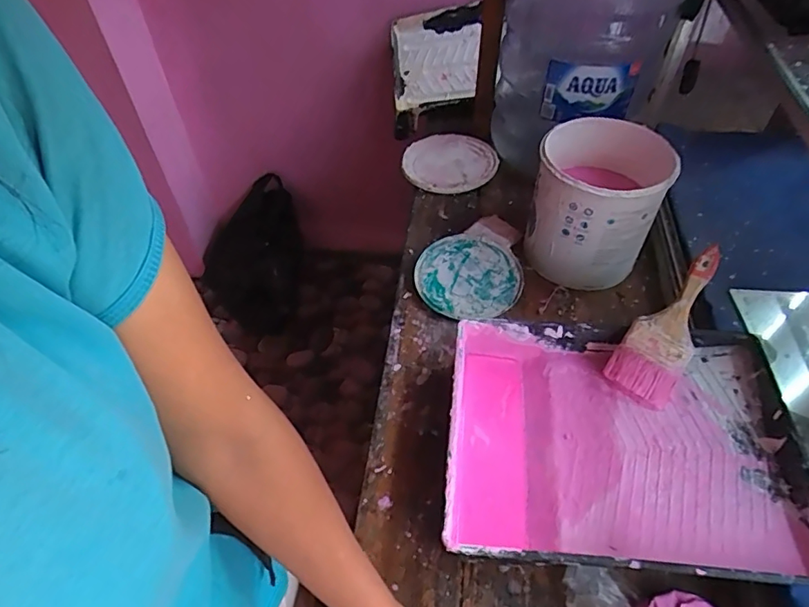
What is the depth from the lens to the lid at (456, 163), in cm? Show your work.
Edge pixels: (401, 162), (499, 162)
True size across the line of sight ≈ 18.7 cm
Apparent size = 499 − 401 = 98 px
Focal length ≈ 520 px
Distance = focal length × true size / apparent size = 520 × 18.7 / 98 = 99.2 cm
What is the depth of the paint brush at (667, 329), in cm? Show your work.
Edge pixels: (715, 244), (635, 396)
True size across the line of sight ≈ 20.2 cm
Apparent size = √((715 − 635)² + (396 − 244)²) = 172 px
Distance = focal length × true size / apparent size = 520 × 20.2 / 172 = 61.1 cm
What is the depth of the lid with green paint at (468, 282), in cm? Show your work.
Edge pixels: (413, 277), (523, 278)
True size across the line of sight ≈ 16.8 cm
Apparent size = √((523 − 413)² + (278 − 277)²) = 110 px
Distance = focal length × true size / apparent size = 520 × 16.8 / 110 = 79.4 cm
